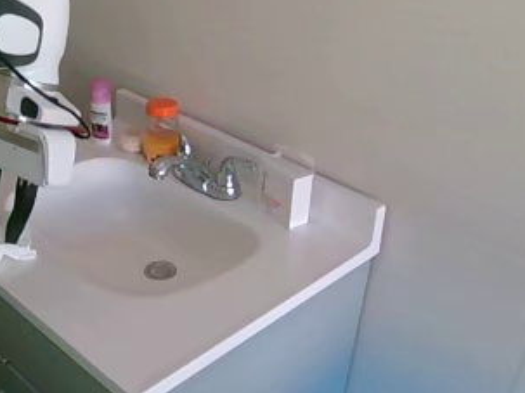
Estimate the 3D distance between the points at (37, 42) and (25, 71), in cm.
4.7
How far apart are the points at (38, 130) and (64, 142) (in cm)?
3.5
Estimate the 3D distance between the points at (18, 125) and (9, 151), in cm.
3.8
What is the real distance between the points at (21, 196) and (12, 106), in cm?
11.8
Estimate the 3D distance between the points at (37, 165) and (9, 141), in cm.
6.4
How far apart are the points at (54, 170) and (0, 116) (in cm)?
10.7
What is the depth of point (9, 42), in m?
0.788
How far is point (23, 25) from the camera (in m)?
0.796
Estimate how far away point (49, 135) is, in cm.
84.4
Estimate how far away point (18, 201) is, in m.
0.904
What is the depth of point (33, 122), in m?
0.854
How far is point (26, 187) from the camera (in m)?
0.895
